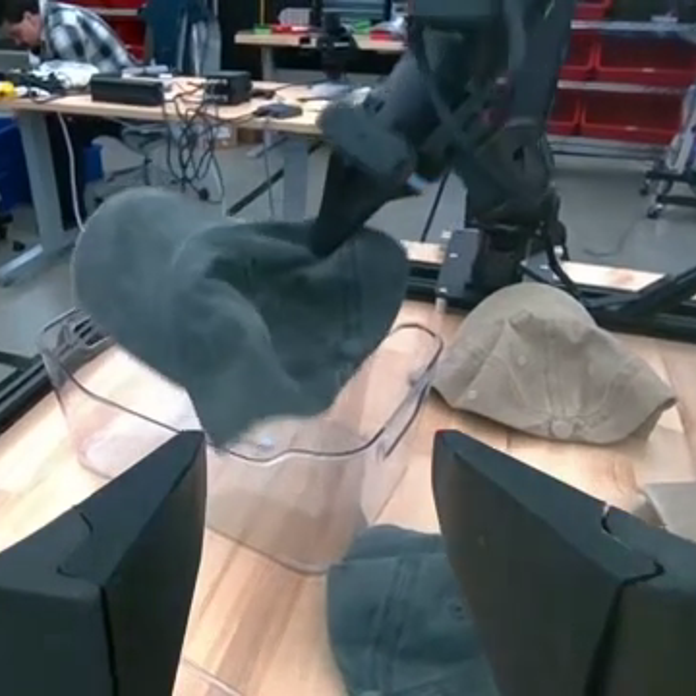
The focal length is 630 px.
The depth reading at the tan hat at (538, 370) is 54.2 cm.
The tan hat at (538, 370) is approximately 18.3 cm in width.
